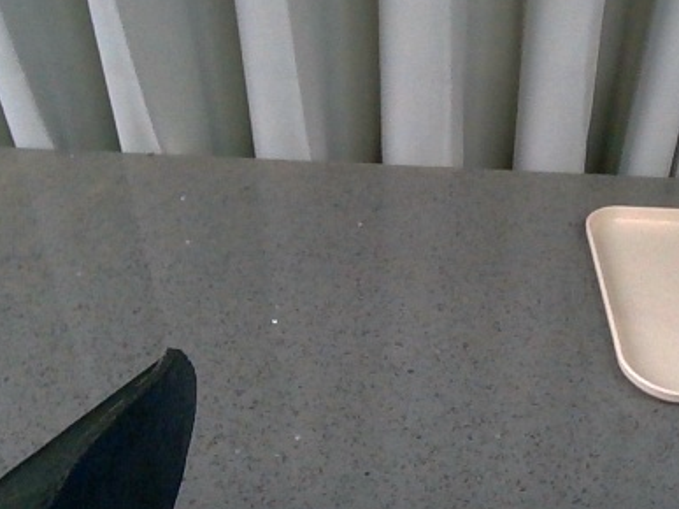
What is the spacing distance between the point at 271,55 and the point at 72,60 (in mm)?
214

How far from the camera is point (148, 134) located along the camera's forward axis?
72.8 centimetres

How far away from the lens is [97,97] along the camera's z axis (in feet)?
2.433

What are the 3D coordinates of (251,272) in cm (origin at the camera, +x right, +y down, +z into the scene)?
(-6.7, 1.4, 55.3)

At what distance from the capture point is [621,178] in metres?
0.668

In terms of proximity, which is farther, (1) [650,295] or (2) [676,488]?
(1) [650,295]

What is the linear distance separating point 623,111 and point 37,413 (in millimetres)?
555

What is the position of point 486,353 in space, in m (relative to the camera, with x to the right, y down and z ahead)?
(0.097, 0.065, 0.457)

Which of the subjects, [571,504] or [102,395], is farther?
[102,395]

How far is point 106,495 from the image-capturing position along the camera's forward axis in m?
0.080

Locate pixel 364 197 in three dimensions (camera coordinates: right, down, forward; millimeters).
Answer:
(24, -53, 653)

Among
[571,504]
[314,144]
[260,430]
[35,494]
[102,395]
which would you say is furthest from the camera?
[314,144]

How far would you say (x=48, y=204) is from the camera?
0.666 m

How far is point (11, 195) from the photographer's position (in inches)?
26.91

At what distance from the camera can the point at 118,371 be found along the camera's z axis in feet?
1.521

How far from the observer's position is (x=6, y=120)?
76.3 centimetres

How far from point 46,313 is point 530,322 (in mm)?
344

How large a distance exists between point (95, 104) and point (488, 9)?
1.353 feet

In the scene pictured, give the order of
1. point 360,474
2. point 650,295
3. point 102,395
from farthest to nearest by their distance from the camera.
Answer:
point 650,295
point 102,395
point 360,474

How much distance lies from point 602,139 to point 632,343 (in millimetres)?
297

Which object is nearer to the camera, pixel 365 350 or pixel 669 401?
pixel 669 401

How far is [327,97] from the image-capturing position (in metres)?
0.698

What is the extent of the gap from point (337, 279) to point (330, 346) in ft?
0.260
